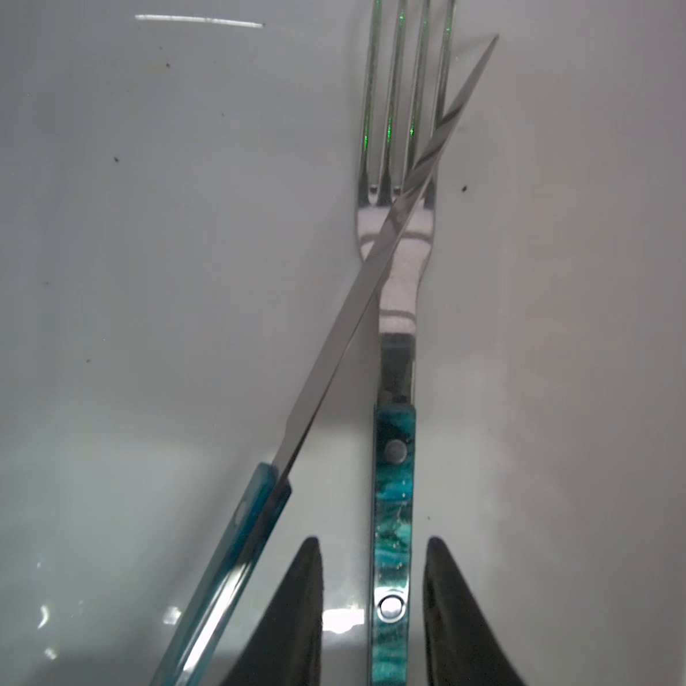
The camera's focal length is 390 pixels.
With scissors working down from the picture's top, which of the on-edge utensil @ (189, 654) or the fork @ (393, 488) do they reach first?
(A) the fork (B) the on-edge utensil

A

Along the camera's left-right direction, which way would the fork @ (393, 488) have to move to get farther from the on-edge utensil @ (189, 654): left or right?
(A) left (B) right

B

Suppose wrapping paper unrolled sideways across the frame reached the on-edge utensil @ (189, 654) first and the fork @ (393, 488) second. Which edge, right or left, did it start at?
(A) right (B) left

B

